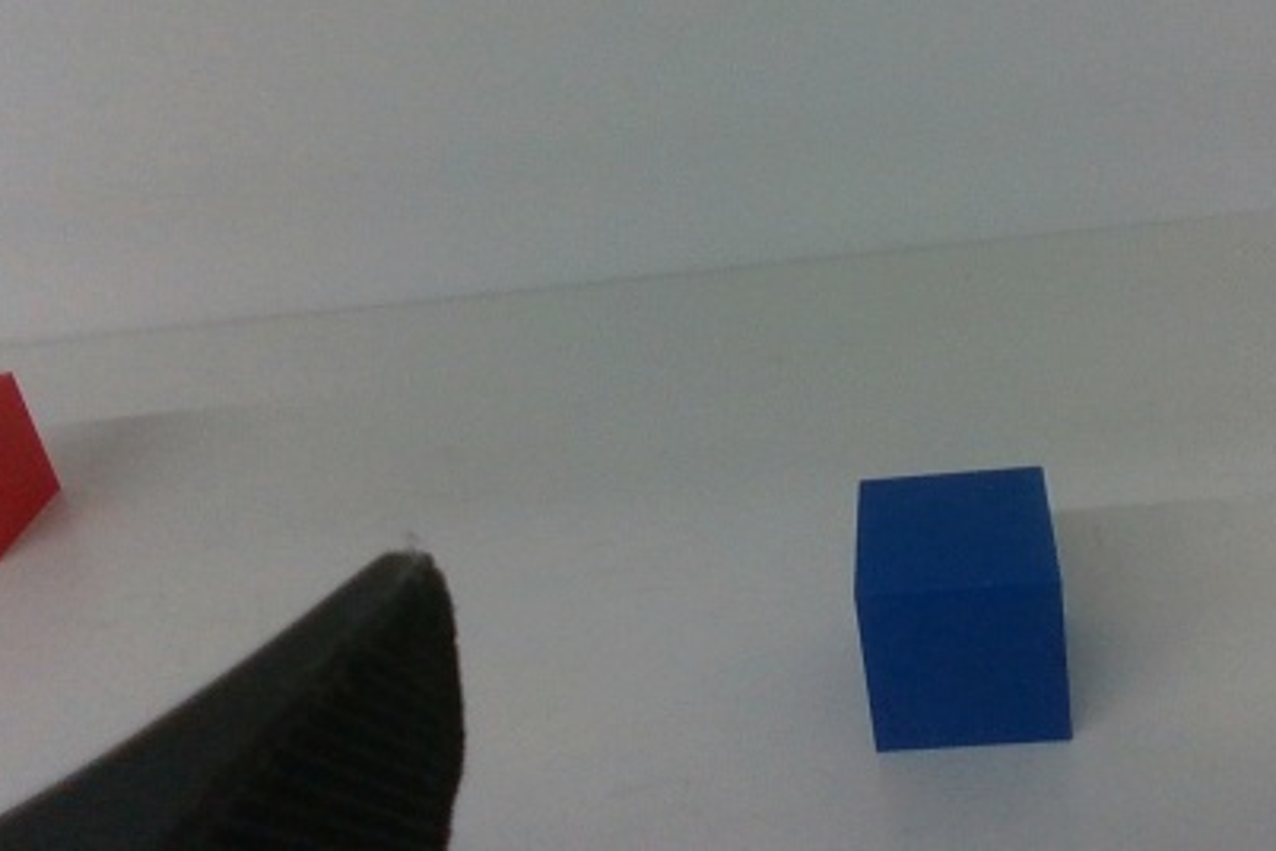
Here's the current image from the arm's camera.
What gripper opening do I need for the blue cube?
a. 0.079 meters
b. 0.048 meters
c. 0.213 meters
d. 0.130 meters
b.
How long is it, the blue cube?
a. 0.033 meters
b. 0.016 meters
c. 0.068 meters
c.
